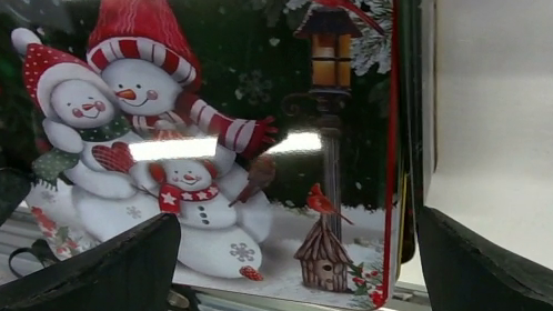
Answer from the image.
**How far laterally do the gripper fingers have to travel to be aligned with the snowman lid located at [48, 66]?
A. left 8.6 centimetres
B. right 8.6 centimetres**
A.

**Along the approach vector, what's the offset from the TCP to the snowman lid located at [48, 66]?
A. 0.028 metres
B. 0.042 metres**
B.

